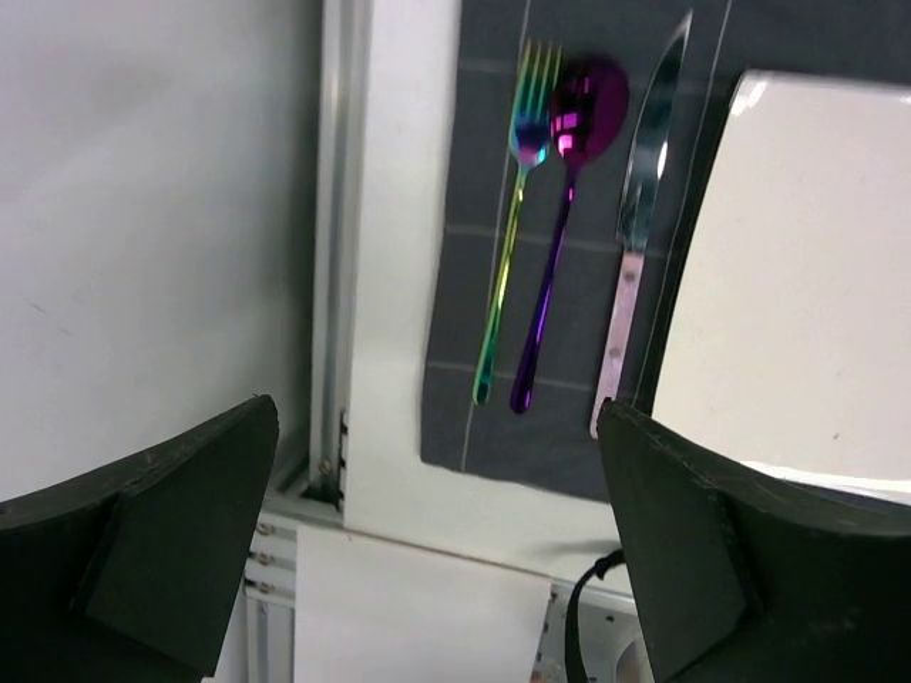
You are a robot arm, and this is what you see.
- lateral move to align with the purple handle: Right by 4.6 centimeters
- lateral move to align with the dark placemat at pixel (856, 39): Right by 19.7 centimeters
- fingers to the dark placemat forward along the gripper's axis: 19.7 centimeters
